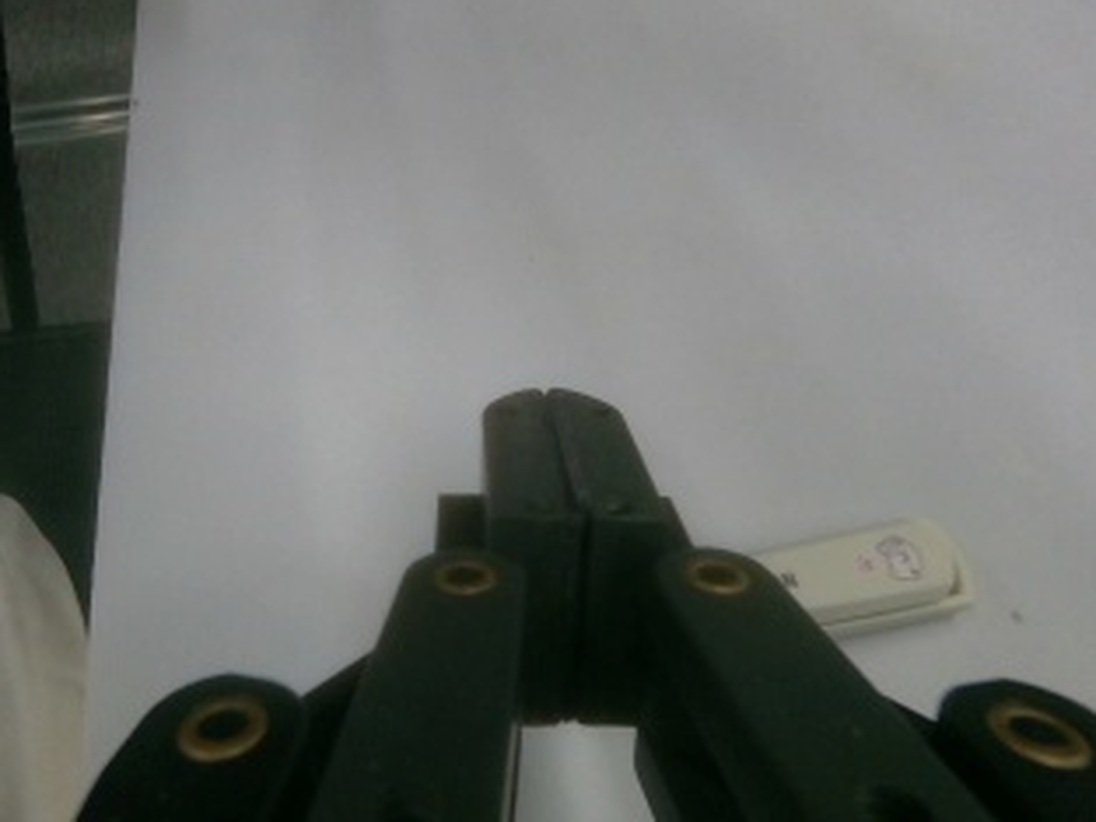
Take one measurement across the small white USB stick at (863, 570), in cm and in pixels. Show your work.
Physical size ≈ 1.5 cm
Opposite edges: (856, 534), (875, 626)
Size in pixels = √((875 − 856)² + (626 − 534)²) = 94 px
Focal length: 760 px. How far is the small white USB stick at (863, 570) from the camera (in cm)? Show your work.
Distance from the camera = focal length × physical size / size in pixels = 760 × 1.5 / 94 = 12.1 cm
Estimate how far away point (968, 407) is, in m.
0.141
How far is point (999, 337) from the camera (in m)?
0.150
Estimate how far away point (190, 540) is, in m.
0.123
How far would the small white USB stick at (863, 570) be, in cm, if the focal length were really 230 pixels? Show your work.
Distance from the camera = focal length × physical size / size in pixels = 230 × 1.5 / 94 = 3.7 cm
